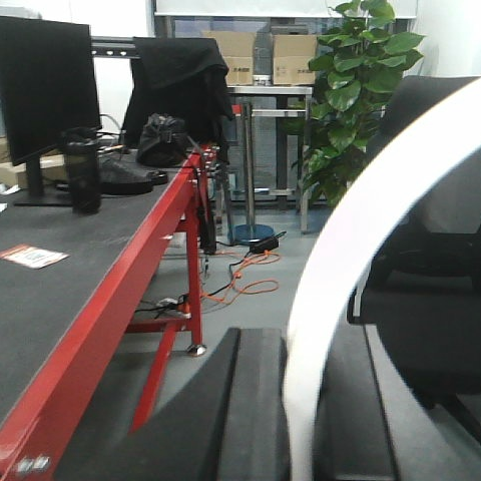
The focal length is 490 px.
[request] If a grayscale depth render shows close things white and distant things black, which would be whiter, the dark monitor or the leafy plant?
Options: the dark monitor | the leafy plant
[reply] the dark monitor
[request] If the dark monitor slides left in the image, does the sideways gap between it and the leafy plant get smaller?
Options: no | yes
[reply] no
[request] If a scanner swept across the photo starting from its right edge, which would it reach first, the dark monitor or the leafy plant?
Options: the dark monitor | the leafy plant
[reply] the leafy plant
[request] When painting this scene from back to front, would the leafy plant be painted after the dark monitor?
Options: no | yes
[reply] no
